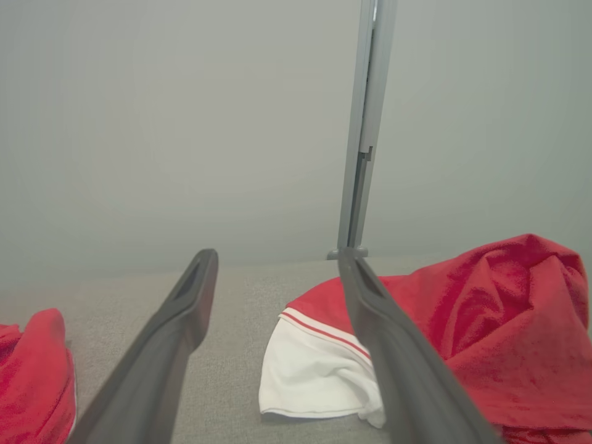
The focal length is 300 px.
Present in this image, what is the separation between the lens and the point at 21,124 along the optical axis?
516 millimetres

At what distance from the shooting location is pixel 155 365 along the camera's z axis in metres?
0.061

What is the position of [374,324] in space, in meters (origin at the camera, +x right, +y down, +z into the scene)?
(0.020, 0.026, 0.076)

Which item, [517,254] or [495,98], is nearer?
[517,254]

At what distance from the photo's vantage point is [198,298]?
0.077 meters

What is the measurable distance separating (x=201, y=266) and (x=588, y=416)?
29.3 centimetres

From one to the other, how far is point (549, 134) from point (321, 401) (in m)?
0.925

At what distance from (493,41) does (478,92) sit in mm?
105

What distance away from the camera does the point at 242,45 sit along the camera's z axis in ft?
1.881

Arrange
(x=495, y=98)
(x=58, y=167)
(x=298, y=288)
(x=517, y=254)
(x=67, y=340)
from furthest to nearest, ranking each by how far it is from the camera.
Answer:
(x=495, y=98), (x=58, y=167), (x=298, y=288), (x=67, y=340), (x=517, y=254)

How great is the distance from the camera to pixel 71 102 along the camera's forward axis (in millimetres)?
528

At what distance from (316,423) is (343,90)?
0.616 m

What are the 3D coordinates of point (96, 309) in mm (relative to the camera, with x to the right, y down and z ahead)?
(-232, 102, 336)

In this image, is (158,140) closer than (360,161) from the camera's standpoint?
Yes

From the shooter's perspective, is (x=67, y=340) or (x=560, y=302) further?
(x=67, y=340)

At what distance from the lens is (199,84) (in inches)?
22.68

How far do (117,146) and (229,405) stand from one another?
1.770 ft

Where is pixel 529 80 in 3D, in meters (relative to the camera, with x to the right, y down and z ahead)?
(0.555, -0.337, 0.730)

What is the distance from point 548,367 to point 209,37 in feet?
2.143

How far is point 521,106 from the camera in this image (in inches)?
29.59

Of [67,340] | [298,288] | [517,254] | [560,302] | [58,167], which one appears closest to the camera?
[560,302]

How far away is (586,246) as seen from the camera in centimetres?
96.4

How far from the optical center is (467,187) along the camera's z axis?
808mm
